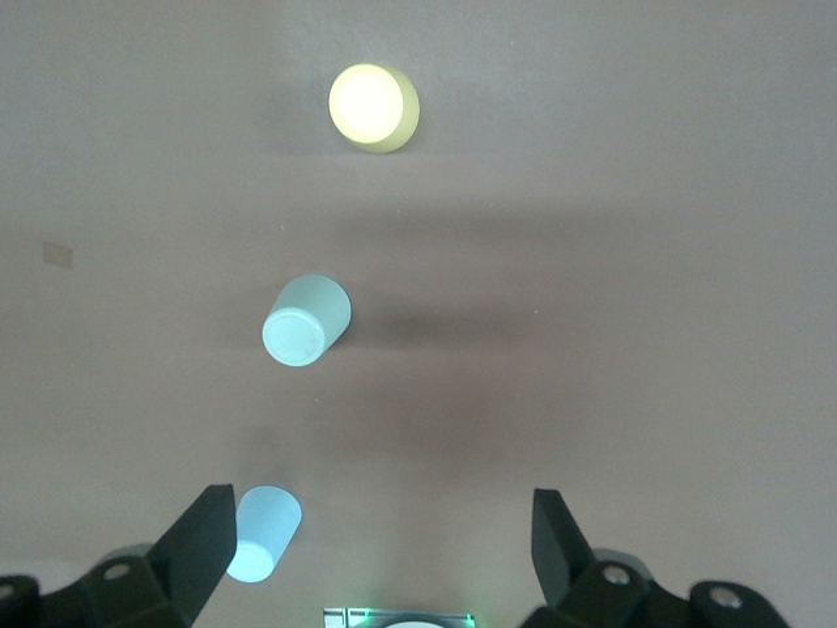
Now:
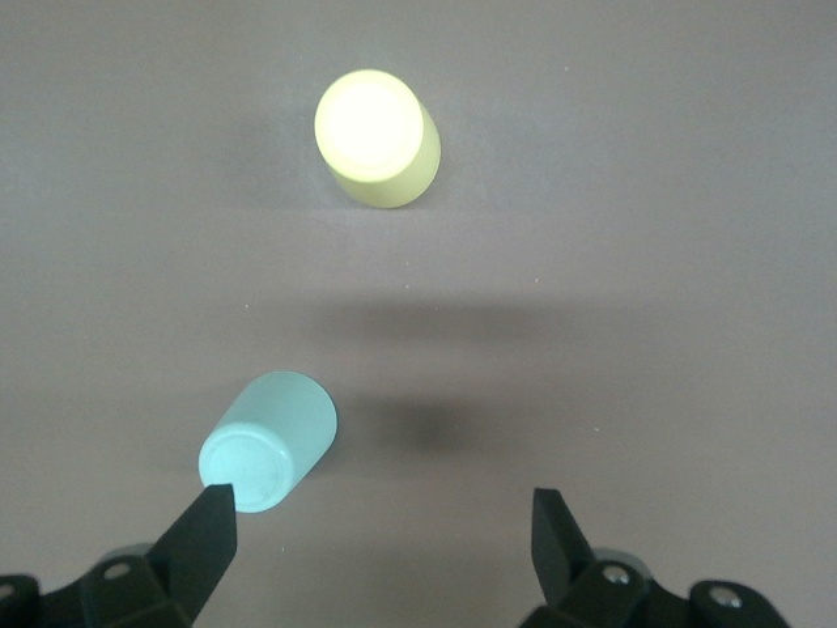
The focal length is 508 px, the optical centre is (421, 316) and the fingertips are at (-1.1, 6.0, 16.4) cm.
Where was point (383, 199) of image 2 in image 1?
[378, 149]
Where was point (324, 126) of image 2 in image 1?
[336, 104]
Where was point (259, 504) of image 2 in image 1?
[304, 360]
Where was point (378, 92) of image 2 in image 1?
[373, 81]
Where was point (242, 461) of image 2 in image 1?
[291, 332]
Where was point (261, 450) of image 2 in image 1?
[303, 325]
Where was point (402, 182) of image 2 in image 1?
[392, 139]
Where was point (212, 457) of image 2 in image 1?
[271, 331]
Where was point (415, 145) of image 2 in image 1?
[398, 116]
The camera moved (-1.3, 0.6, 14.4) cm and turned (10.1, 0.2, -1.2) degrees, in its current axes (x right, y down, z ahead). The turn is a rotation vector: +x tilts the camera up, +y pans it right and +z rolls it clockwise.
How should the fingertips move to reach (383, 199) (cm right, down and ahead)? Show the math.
Same point in image 1: (378, 149)
Lens distortion: small
With the camera's turn undone = (378, 149) rotated by (-10.1, -0.2, 1.2) degrees = (380, 243)
Shift in y = 243 - 199 = 44 px
Pixels from centre = 243 - 316 = -73 px
Depth = (focal length * move down - pixels from centre * move ahead) / shift = (508 * 0.6 - (-73) * 14.4) / 44 = (304.8 - (-1051.2)) / 44 = 1356 / 44 = 30.8 cm
Right of the camera = (x - centre x) * depth / focal length = (383 - 421) * 30.8 / 508 = -2.3 cm
Down from the camera = (y - centre y) * depth / focal length = (199 - 316) * 30.8 / 508 = -7.1 cm
Offset = (right, down, depth) - fingertips = (-2.3, -7.1, 30.8) - (-1.1, 6.0, 16.4) = (-1.2, -13.1, 14.4) cm
Between the fingers? no
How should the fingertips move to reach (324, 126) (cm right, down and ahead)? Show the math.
Same point in image 1: (336, 104)
Lens distortion: small
With the camera's turn undone = (336, 104) rotated by (-10.1, -0.2, 1.2) degrees = (342, 201)
Shift in y = 201 - 126 = 75 px
Pixels from centre = 201 - 316 = -115 px
Depth = (focal length * move down - pixels from centre * move ahead) / shift = (508 * 0.6 - (-115) * 14.4) / 75 = (304.8 - (-1656)) / 75 = 1960.8 / 75 = 26.1 cm
Right of the camera = (x - centre x) * depth / focal length = (324 - 421) * 26.1 / 508 = -5.0 cm
Down from the camera = (y - centre y) * depth / focal length = (126 - 316) * 26.1 / 508 = -9.8 cm
Offset = (right, down, depth) - fingertips = (-5.0, -9.8, 26.1) - (-1.1, 6.0, 16.4) = (-3.9, -15.8, 9.7) cm
Between the fingers? no
